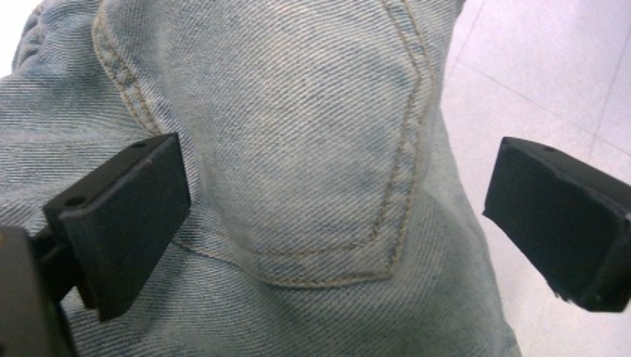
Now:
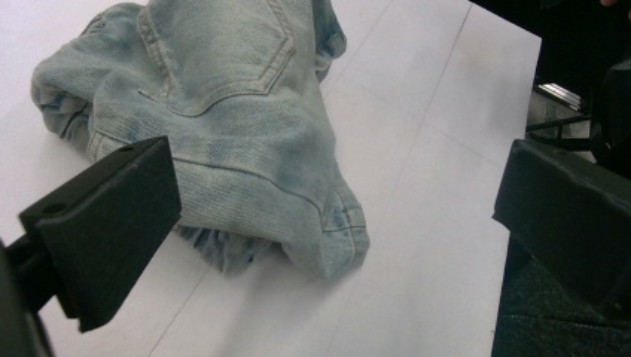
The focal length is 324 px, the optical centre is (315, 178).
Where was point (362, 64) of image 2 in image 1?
[491, 33]
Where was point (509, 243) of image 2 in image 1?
out of view
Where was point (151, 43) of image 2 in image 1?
[126, 87]
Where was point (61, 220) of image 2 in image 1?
on the gripper
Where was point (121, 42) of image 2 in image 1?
[76, 78]
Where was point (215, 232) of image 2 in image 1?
out of view
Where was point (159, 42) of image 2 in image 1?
[142, 84]
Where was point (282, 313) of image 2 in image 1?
out of view
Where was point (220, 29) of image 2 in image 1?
[266, 90]
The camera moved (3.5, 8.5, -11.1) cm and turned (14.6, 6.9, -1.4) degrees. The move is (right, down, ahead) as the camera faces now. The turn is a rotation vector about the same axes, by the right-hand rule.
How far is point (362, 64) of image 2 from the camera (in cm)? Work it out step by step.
In image 1: (491, 33)
Lens distortion: small
With the camera's turn undone = (491, 33) rotated by (-14.6, -6.9, 1.4) degrees = (435, 132)
Shift in x = 435 − 362 = 73 px
Pixels from centre = 435 − 315 = 120 px
Depth = (focal length × move right − pixels from centre × move ahead) / shift = (324 × 3.5 − 120 × (-11.1)) / 73 = (1134 − (-1332)) / 73 = 2466 / 73 = 33.8 cm
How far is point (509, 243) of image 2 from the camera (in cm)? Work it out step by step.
In image 1: out of view, so can't triangulate
Depth ≈ 27.5 cm
